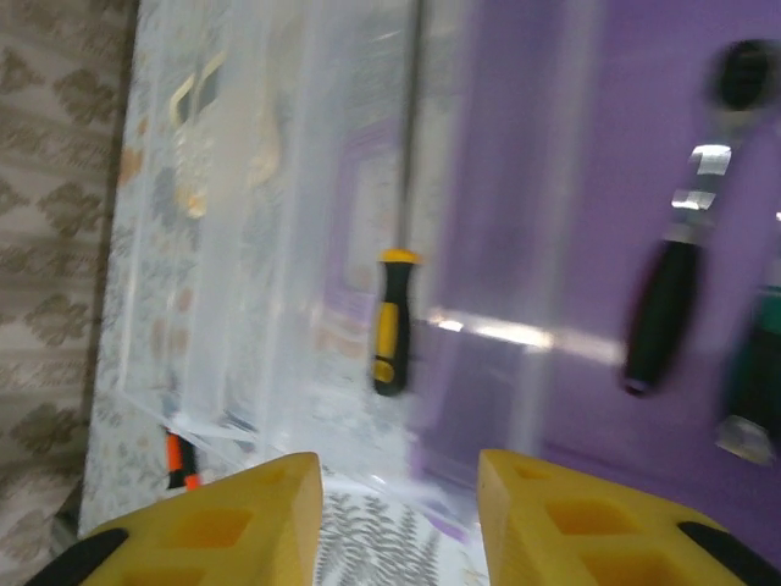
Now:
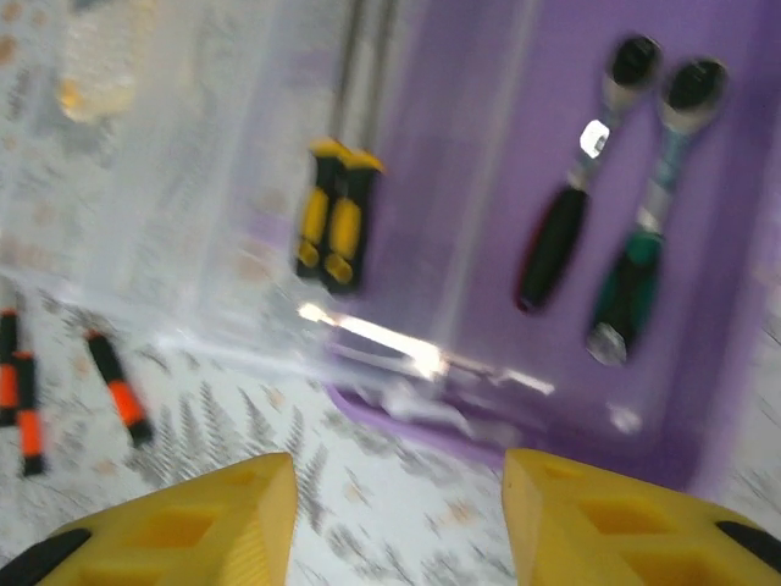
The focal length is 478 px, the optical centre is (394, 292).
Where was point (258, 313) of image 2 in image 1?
[360, 389]
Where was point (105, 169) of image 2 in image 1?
[222, 256]
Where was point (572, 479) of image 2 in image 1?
on the gripper
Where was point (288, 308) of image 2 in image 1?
hidden
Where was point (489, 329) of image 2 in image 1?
[597, 408]
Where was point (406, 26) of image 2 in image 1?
[469, 76]
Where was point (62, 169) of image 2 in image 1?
[191, 259]
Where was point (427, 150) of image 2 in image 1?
[506, 210]
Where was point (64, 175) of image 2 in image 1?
[193, 264]
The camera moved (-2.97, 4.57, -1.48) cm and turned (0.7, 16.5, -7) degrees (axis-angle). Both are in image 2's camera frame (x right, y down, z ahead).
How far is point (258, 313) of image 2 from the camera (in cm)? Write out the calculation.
Match in image 1: (360, 389)
Lens distortion: small
Corrected for the turn = (360, 389) rotated by (-0.7, -16.5, 7) degrees = (201, 388)
Disparity in y = 388 − 313 = 75 px
Pixels from centre = 388 − 292 = 96 px
Depth = (focal length × move down − pixels from centre × move ahead) / disparity = (478 × 4.57 − 96 × (-1.48)) / 75 = (2184.46 − (-142.08)) / 75 = 2326.54 / 75 = 31.0 cm
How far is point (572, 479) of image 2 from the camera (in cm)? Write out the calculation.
Match in image 1: it moves with the camera, so can't triangulate
Depth ≈ 7.6 cm
